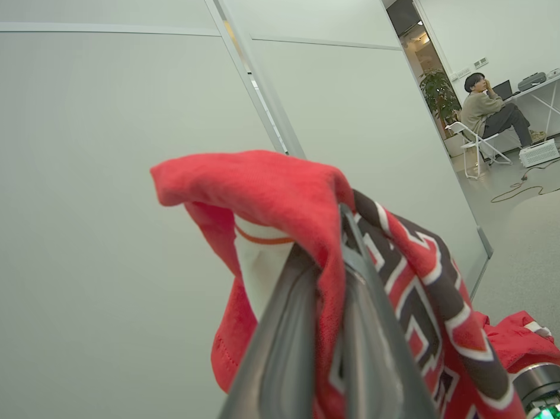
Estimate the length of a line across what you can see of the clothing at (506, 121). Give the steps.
Real size ≈ 41.1 cm
Endpoints: (488, 117), (528, 127)
Size in the image = √((528 − 488)² + (127 − 117)²) = 41 px
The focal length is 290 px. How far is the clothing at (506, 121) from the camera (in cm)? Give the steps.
Distance from the camera = focal length × real size ÷ size in the image = 290 × 41.1 ÷ 41 = 290.7 cm
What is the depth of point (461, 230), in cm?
129.2
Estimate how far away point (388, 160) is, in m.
1.078
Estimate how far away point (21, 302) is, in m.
0.352
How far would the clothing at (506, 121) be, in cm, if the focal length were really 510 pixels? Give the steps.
Distance from the camera = focal length × real size ÷ size in the image = 510 × 41.1 ÷ 41 = 511.2 cm
